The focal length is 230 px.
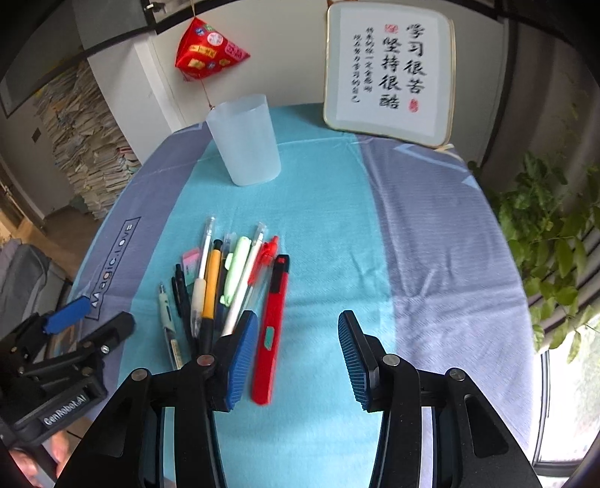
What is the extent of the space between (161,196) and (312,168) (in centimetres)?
22.5

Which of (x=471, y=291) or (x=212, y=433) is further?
(x=471, y=291)

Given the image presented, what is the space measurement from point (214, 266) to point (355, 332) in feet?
0.472

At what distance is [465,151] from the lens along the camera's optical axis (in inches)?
23.61

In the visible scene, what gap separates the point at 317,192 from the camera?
24.5 centimetres

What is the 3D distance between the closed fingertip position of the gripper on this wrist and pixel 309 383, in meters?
0.054

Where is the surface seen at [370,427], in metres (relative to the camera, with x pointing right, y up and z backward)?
(0.049, -0.115, -0.119)

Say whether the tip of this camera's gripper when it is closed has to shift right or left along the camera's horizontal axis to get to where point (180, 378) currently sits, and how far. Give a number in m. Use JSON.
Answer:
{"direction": "left", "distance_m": 0.041}

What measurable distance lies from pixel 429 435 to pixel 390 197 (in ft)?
0.731

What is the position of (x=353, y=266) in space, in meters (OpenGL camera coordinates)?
(0.046, -0.008, -0.189)

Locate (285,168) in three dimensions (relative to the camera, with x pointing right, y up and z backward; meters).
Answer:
(-0.017, 0.111, -0.278)

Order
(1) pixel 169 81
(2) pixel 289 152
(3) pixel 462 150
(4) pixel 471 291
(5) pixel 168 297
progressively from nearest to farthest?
(4) pixel 471 291, (5) pixel 168 297, (2) pixel 289 152, (1) pixel 169 81, (3) pixel 462 150

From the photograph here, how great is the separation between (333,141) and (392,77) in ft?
0.455

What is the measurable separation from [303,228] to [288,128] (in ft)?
0.731

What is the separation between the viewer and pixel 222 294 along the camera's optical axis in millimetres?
187

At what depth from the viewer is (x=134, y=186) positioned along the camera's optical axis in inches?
13.23

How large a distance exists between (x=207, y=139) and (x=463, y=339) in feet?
1.571

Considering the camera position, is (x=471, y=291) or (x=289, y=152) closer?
(x=471, y=291)

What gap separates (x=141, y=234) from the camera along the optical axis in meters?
0.259

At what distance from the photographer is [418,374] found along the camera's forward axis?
0.066 meters

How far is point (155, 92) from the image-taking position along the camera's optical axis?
481 mm

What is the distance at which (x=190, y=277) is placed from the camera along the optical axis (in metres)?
0.199

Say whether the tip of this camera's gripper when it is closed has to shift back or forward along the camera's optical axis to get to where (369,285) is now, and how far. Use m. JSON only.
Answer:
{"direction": "forward", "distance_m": 0.048}

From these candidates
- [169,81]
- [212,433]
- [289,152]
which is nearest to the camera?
[212,433]

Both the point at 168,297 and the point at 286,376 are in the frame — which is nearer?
the point at 286,376

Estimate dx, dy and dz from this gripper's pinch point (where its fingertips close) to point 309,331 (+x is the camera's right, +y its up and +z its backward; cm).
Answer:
(0.7, -1.9, -3.6)

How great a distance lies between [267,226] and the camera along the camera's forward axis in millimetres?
229
